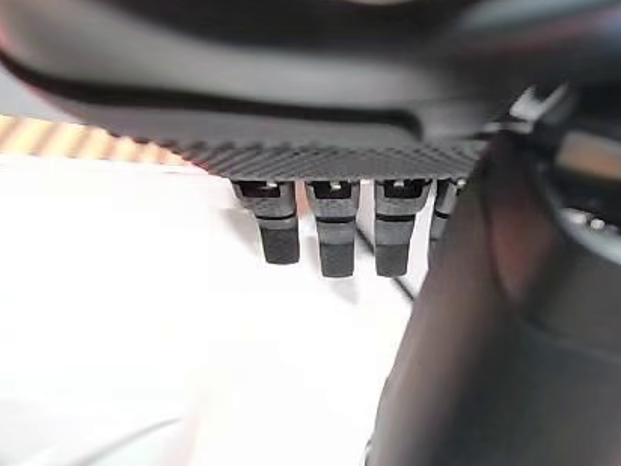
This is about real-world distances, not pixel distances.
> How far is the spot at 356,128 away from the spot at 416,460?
6.0 centimeters
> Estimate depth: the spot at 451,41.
5.0 centimeters
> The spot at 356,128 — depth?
6.5 centimeters
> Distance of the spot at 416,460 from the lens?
7.9 centimeters
